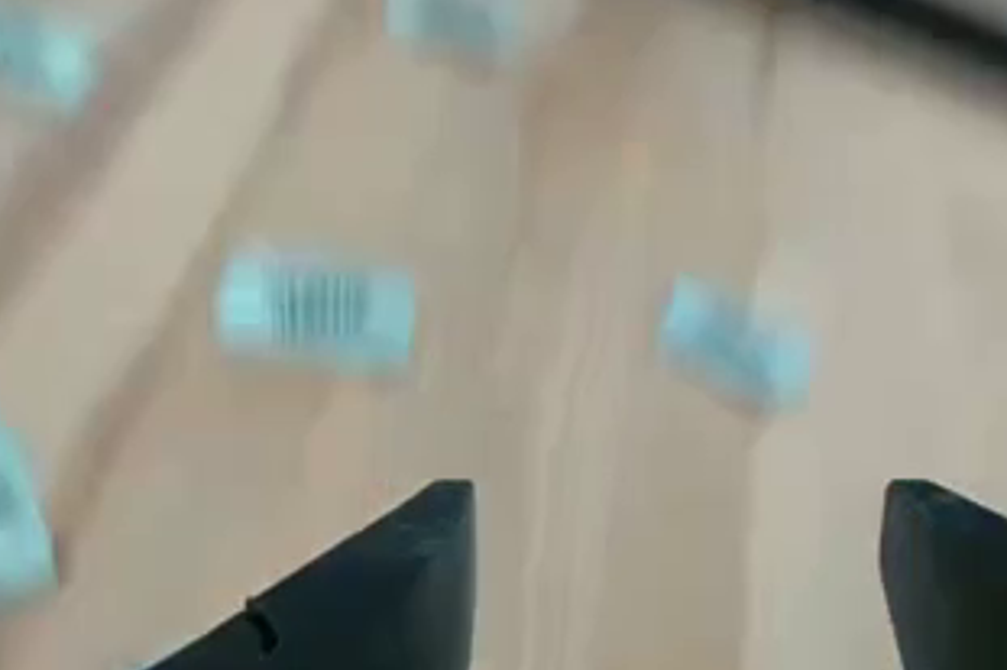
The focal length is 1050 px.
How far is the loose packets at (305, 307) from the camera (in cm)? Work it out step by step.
Actual span ~ 6.2 cm
Edge pixels: (217, 293), (412, 325)
Apparent span = sqrt((412 - 217)**2 + (325 - 293)**2) = 198 px
Distance from the camera = focal length * actual span / apparent span = 1050 * 6.2 / 198 = 32.9 cm
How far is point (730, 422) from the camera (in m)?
0.364
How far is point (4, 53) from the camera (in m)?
0.362
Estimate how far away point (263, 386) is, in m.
0.311
